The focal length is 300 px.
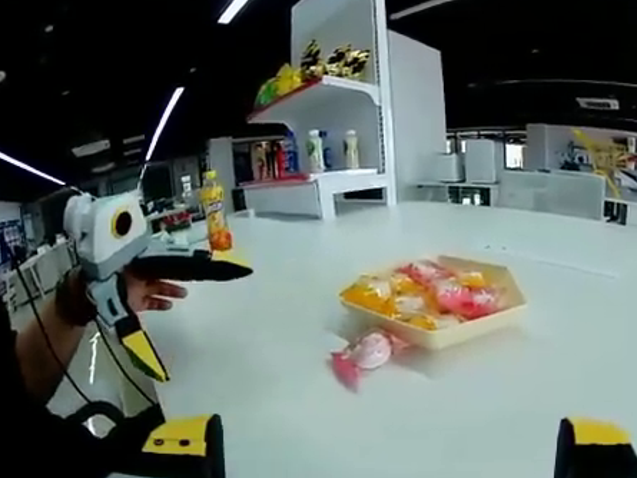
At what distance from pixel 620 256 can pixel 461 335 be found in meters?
0.500

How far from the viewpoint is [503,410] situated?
0.157m

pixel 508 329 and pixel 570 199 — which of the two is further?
pixel 570 199

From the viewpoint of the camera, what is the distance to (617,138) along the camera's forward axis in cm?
383.1

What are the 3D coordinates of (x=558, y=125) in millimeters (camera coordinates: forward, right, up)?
(4465, 4741, 2630)

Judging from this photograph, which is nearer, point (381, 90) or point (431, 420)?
point (431, 420)

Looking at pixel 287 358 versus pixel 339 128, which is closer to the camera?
pixel 287 358

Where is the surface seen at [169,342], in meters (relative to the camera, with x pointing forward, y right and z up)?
(0.340, -0.199, -0.123)

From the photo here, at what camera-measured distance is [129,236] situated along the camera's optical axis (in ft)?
0.843

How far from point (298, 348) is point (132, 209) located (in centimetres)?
21.9

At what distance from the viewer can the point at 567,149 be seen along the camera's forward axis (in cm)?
474.0

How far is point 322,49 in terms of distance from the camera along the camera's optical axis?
1353mm

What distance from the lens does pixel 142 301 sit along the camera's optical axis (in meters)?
0.309

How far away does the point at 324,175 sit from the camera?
1.056m

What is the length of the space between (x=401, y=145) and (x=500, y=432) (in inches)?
116.67

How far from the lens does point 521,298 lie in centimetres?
24.8

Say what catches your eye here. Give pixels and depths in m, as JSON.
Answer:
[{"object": "shallow yellow bowl", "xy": [440, 308], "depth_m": 0.276}, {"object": "yellow bottle", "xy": [214, 211], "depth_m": 0.783}]

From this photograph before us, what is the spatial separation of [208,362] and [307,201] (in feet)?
2.893
